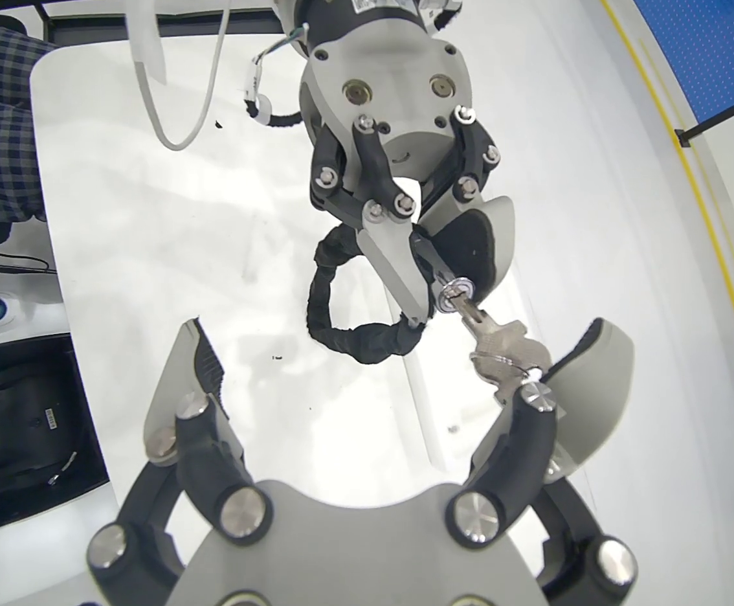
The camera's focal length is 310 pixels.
Question: I'd like to know which is nearer the camera: the point at (622, 320) or the point at (87, 471).
Answer: the point at (87, 471)

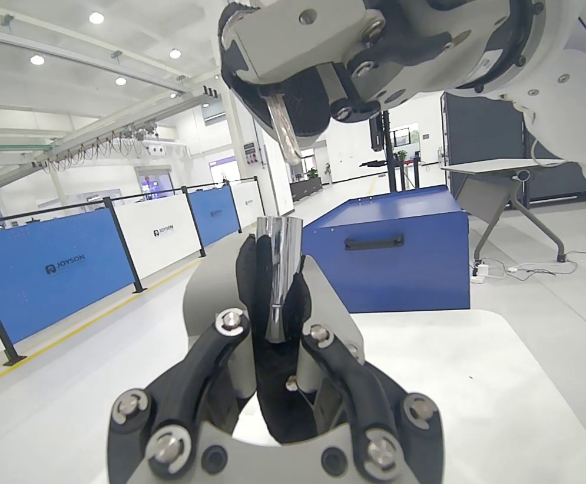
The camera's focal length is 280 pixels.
Question: I'd like to know which is nearer the camera: the point at (3, 345) or the point at (58, 178).
Answer: the point at (3, 345)

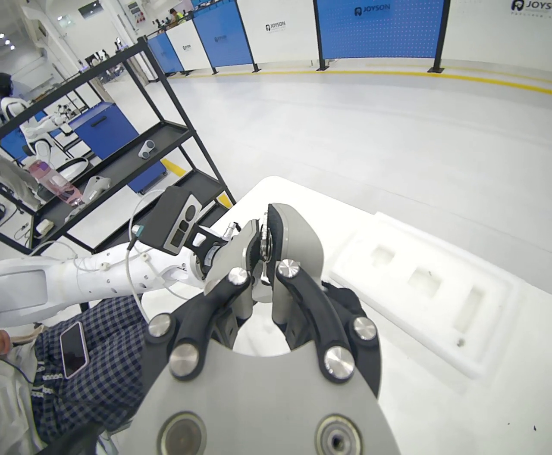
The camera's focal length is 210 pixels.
Question: I'd like to know which is nearer the camera: the point at (277, 17) or the point at (365, 282).
Answer: the point at (365, 282)

